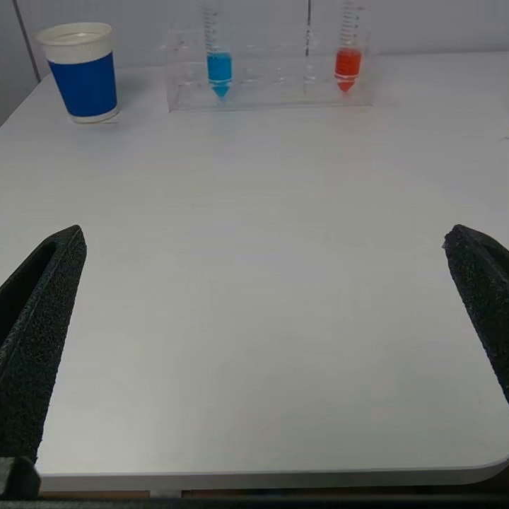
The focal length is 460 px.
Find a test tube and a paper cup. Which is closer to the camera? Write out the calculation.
Test tube: at (218, 51), depth ≈ 52.6 cm
Paper cup: at (76, 43), depth ≈ 47.1 cm
Compare the depths: 47.1 < 52.6
Answer: paper cup
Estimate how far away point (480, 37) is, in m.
0.67
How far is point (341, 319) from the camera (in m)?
0.29
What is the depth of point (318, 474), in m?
0.22
